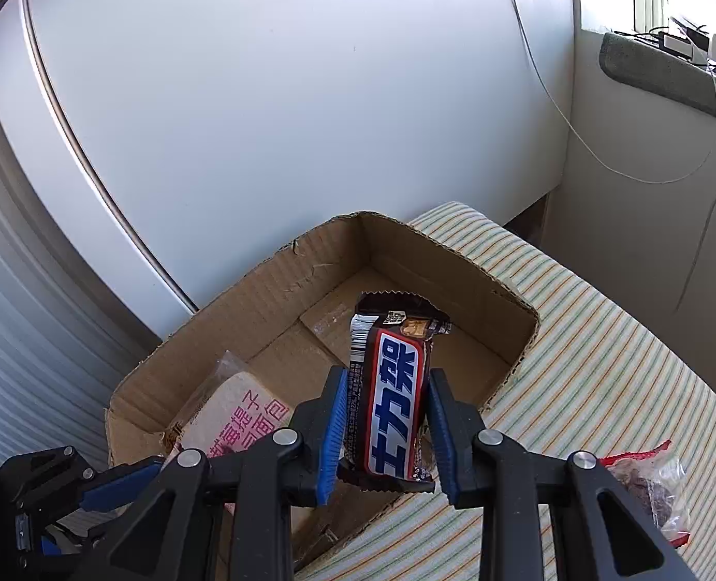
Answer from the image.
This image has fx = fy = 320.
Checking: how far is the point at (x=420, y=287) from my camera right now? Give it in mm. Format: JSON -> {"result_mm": 238}
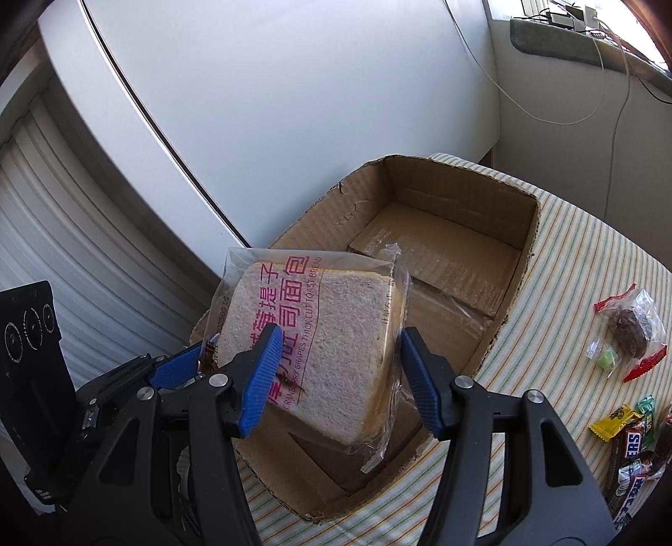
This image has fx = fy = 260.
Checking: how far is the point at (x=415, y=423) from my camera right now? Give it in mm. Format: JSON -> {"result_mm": 144}
